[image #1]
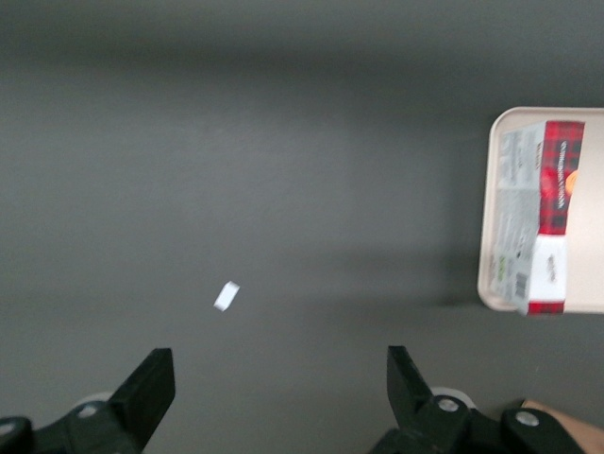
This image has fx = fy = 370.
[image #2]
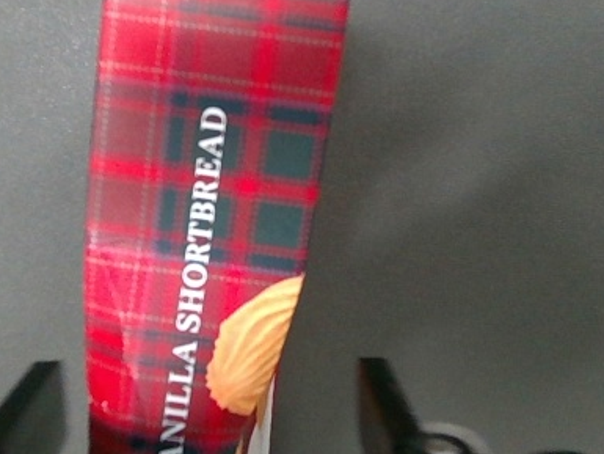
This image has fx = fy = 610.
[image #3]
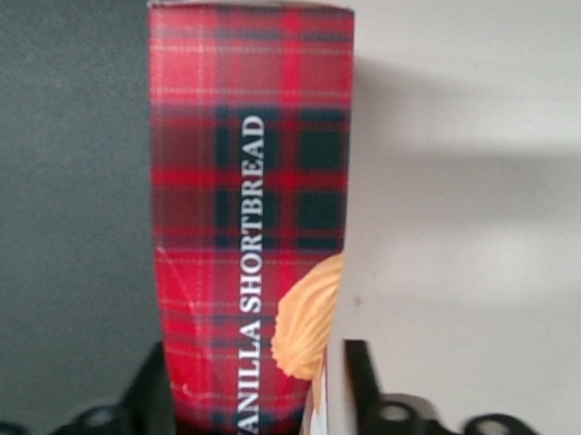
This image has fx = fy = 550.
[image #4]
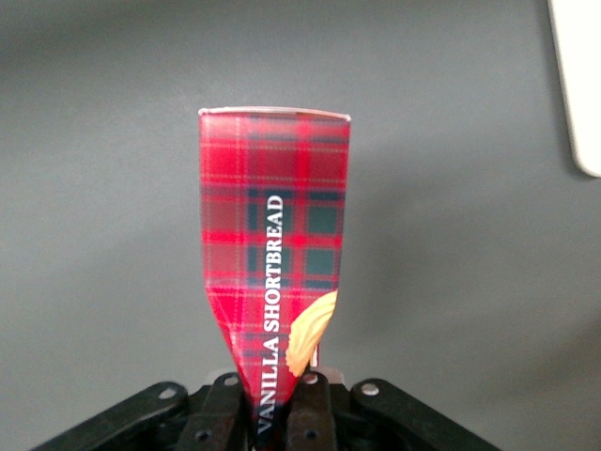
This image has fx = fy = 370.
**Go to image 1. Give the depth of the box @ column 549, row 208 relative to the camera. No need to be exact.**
I'd say 38 cm.

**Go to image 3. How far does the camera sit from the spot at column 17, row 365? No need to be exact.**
I'd say 23 cm.

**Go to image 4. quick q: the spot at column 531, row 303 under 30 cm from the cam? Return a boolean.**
false

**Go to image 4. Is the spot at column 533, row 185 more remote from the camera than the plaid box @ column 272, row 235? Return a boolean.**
true

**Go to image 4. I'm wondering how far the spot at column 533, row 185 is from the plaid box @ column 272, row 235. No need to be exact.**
Looks like 42 cm.

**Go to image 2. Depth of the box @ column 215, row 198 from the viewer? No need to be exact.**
Roughly 10 cm from the viewpoint.

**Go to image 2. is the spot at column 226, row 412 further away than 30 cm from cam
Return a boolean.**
false

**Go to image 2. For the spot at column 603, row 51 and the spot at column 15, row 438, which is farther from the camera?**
the spot at column 603, row 51

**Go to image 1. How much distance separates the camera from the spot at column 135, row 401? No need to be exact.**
12 cm from the camera.

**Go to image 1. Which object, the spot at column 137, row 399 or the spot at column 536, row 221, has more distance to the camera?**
It would be the spot at column 536, row 221.

